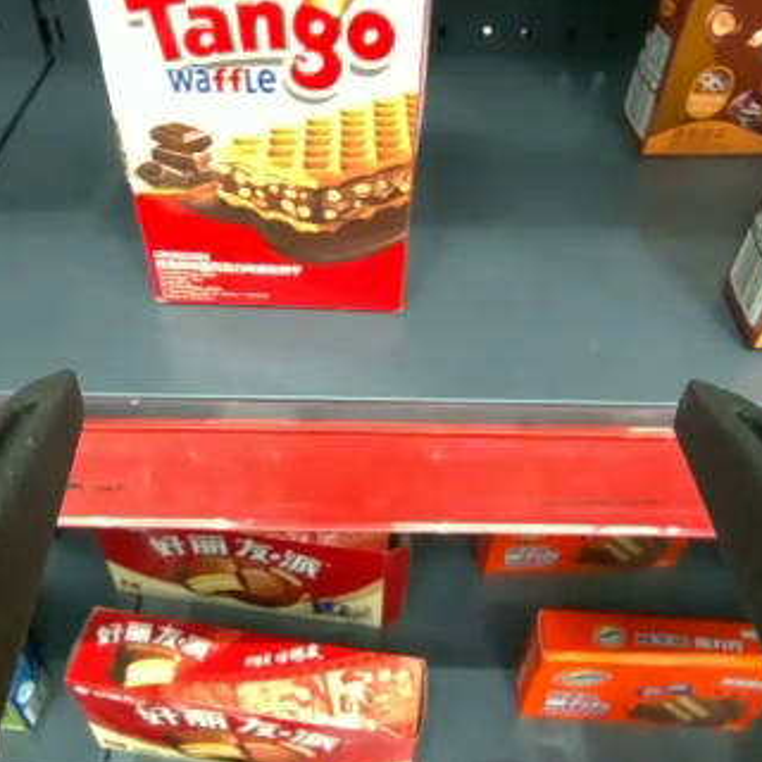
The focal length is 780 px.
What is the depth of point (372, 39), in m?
0.259
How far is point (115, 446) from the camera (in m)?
0.295
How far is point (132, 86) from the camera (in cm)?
26.5
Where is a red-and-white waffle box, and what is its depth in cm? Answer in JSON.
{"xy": [329, 577], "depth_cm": 64.8}
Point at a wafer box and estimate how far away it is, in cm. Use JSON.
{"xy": [675, 672], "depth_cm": 59.2}
